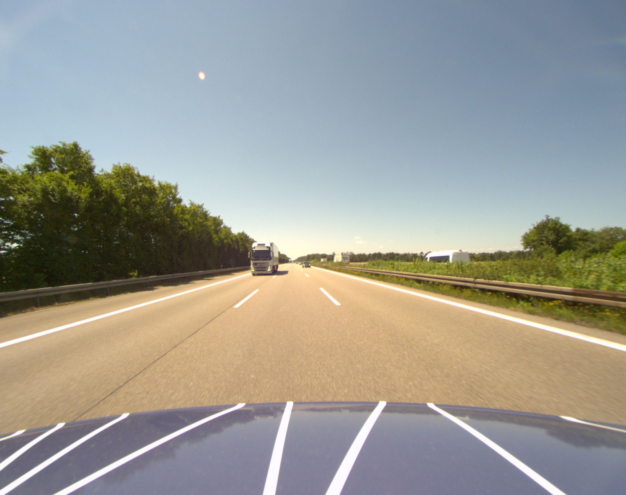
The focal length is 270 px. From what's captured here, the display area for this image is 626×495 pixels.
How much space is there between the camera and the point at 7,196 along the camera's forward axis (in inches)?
435

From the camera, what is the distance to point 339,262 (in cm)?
4608

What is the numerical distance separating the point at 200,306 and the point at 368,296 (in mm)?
7078

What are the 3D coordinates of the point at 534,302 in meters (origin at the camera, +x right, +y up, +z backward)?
(6.75, -1.74, -8.97)

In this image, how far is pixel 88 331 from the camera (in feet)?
21.3

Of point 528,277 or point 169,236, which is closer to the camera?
point 528,277

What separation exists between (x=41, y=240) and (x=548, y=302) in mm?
20085

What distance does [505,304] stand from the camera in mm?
9011

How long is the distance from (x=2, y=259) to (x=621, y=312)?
1976 cm

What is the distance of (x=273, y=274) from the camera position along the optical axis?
3362cm

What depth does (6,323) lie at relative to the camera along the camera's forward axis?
294 inches

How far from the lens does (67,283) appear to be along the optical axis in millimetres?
13692

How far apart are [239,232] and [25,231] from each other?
57.2 meters

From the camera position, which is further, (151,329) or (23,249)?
(23,249)

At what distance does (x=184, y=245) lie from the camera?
29846 mm

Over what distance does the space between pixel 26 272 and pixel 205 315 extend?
34.6ft

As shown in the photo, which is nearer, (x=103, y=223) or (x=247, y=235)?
(x=103, y=223)

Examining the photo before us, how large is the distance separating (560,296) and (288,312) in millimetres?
7041

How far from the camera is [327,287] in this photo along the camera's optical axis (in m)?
16.2

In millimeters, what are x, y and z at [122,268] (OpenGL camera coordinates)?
(-14211, -1560, -19028)

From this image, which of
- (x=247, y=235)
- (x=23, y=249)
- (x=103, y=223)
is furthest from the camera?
(x=247, y=235)

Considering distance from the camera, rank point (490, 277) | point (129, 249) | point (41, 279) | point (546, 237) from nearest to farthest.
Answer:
1. point (490, 277)
2. point (41, 279)
3. point (129, 249)
4. point (546, 237)

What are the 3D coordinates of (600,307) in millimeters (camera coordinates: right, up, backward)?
(6048, -1301, -6297)
